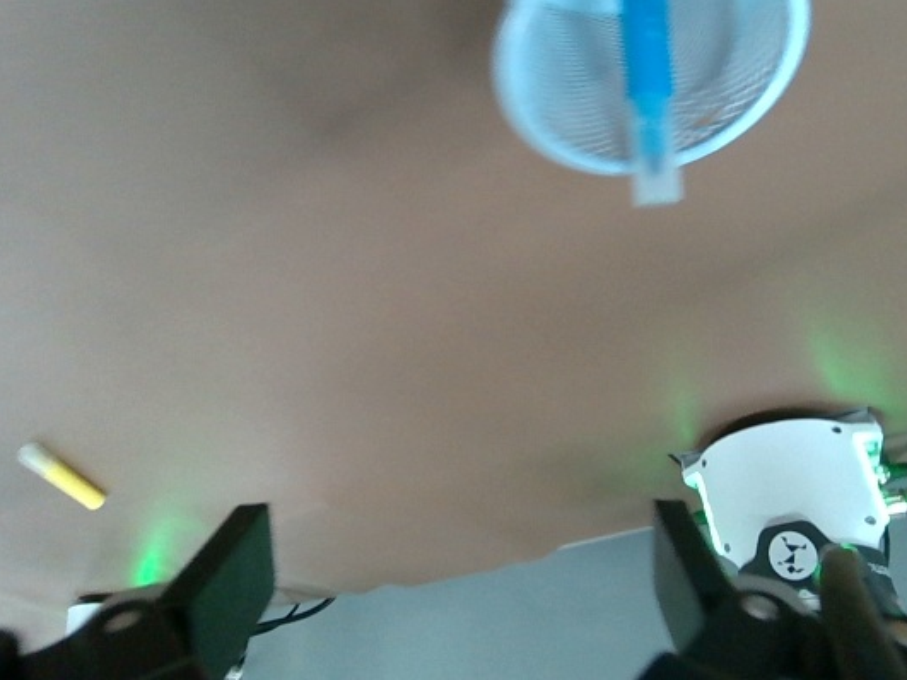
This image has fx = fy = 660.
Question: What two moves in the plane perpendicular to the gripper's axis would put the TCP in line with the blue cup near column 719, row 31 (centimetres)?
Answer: right by 8.6 / up by 13.5

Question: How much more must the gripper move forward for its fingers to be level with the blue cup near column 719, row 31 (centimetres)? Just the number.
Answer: 8.1

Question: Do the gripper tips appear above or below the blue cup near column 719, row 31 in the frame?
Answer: below

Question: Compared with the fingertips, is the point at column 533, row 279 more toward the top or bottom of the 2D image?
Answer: top

